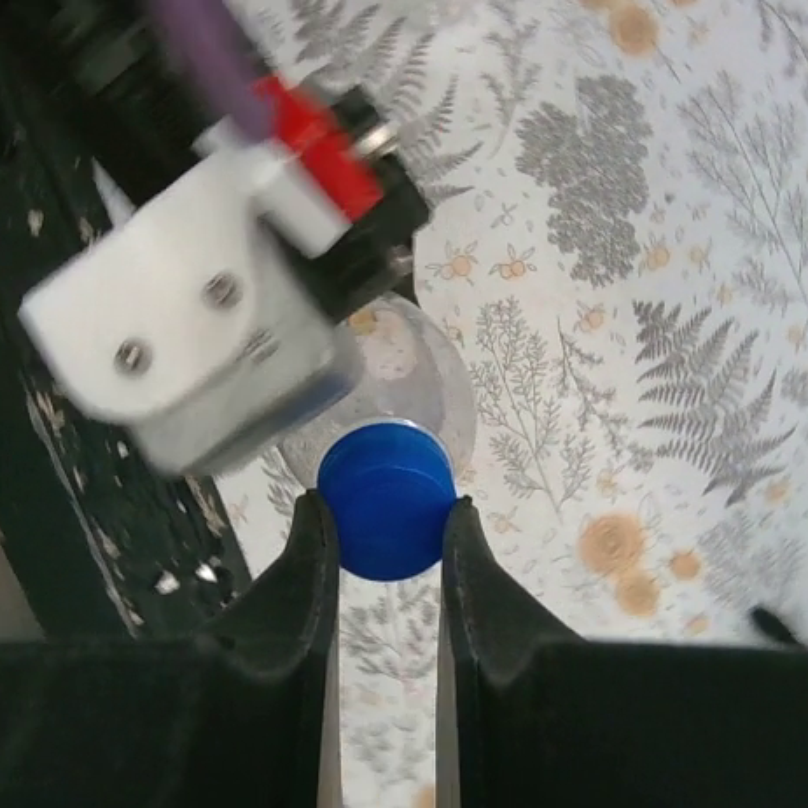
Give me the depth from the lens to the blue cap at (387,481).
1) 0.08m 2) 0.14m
2)
